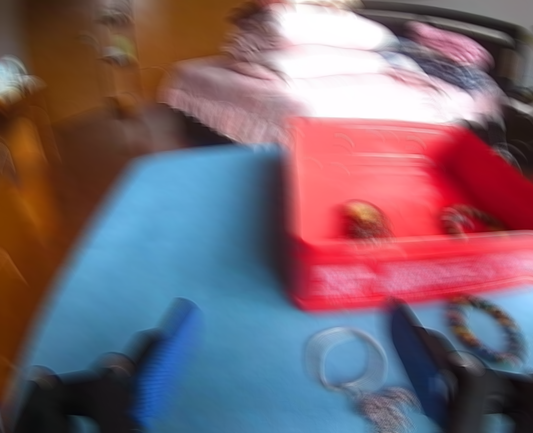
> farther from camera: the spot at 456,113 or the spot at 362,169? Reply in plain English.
The spot at 456,113 is the farther one.
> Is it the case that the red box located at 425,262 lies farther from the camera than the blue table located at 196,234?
No
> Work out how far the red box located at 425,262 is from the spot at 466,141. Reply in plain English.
9.9 inches or so.
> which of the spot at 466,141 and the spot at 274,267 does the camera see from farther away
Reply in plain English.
The spot at 466,141 is the more distant one.
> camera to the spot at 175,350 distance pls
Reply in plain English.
The depth is 3.4 inches.
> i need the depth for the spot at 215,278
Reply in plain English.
I'd estimate 9.2 inches.
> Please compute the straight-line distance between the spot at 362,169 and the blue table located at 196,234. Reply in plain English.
Estimated: 8.9 inches.
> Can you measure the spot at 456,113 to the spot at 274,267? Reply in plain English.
Around 61.5 inches, point to point.
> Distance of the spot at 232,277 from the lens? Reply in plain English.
I'd estimate 9.2 inches.
